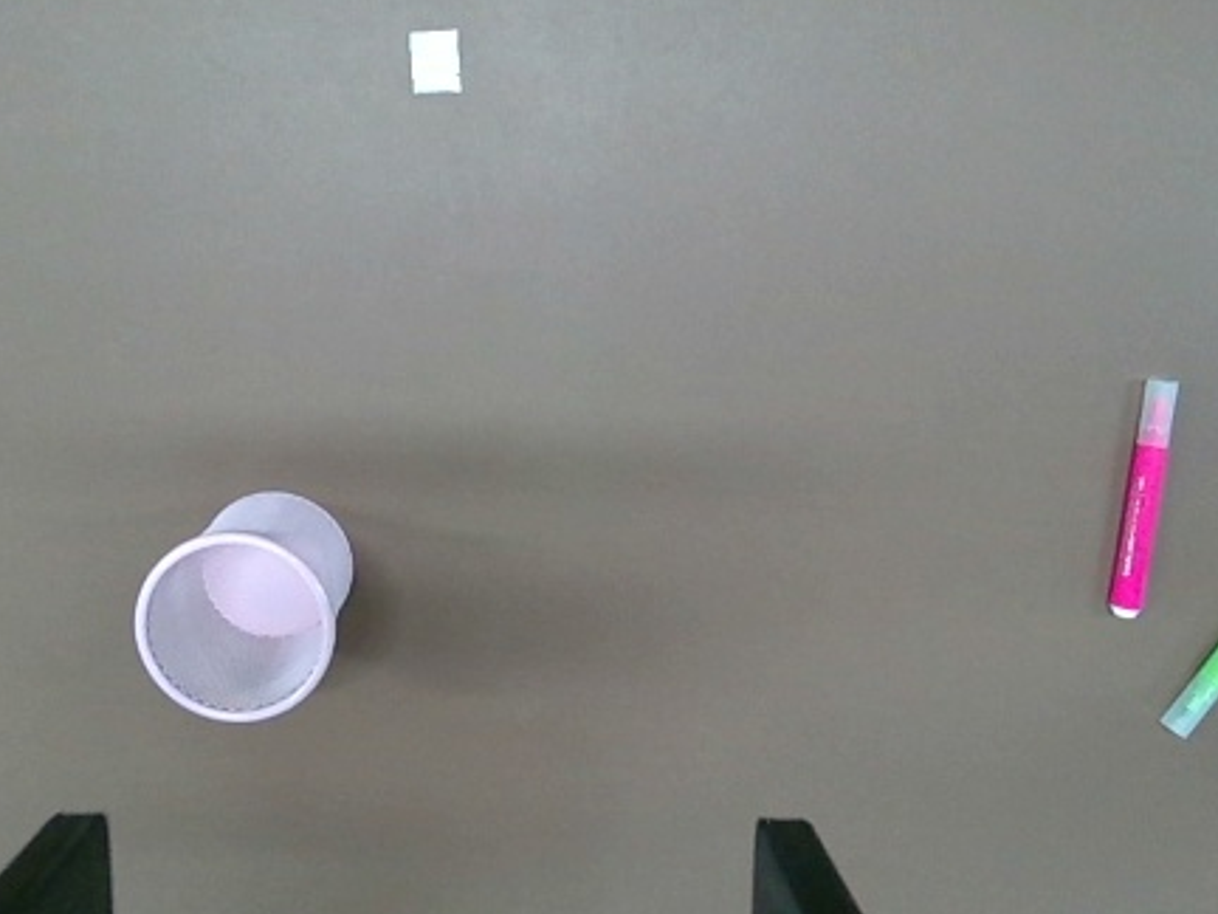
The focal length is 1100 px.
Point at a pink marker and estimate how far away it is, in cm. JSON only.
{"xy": [1146, 489], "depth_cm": 58.3}
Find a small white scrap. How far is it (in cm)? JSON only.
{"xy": [429, 49], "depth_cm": 54.4}
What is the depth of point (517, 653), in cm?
60.5
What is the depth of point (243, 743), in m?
0.613
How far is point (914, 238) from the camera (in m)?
0.565
